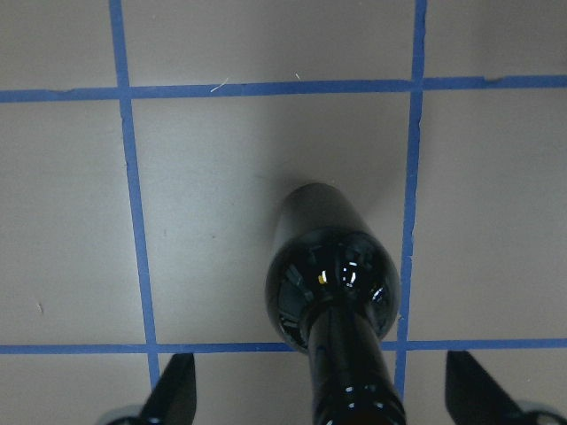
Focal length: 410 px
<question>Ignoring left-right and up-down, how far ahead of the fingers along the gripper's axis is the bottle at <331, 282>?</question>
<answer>The bottle at <331, 282> is 3.5 centimetres ahead.</answer>
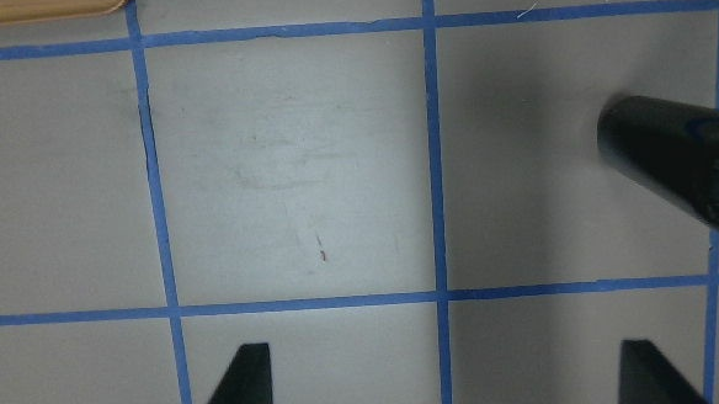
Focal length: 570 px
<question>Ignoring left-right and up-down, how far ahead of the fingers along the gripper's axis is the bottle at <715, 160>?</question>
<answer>The bottle at <715, 160> is 15.6 centimetres ahead.</answer>
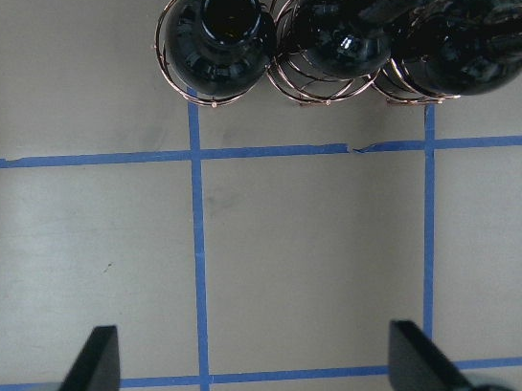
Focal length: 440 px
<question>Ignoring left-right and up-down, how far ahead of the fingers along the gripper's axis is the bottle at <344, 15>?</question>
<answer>The bottle at <344, 15> is 11.2 centimetres ahead.</answer>
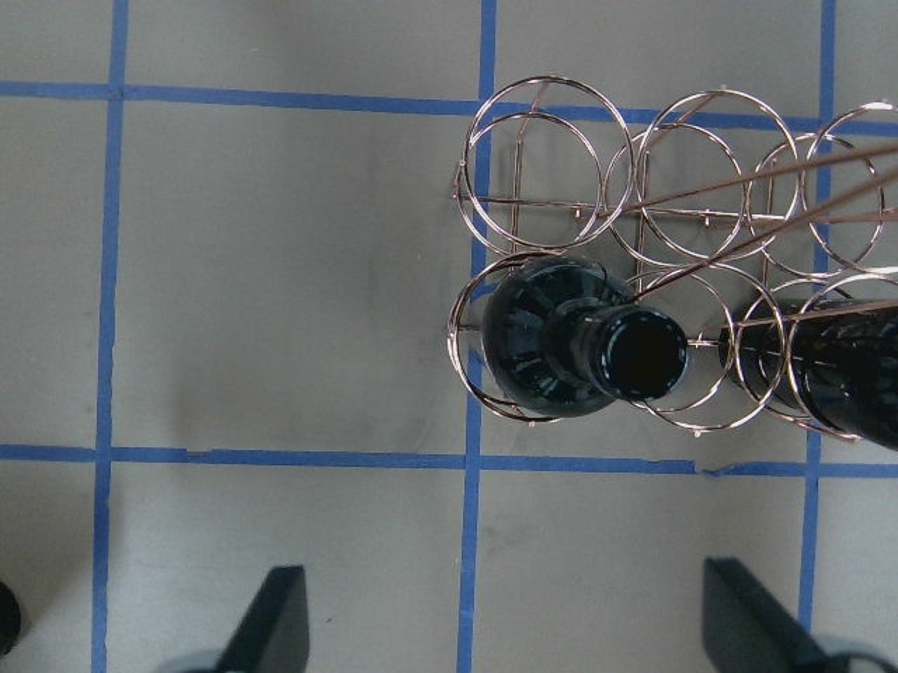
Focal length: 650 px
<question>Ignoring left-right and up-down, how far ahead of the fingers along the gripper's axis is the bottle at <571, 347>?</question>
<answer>The bottle at <571, 347> is 6.5 centimetres ahead.</answer>
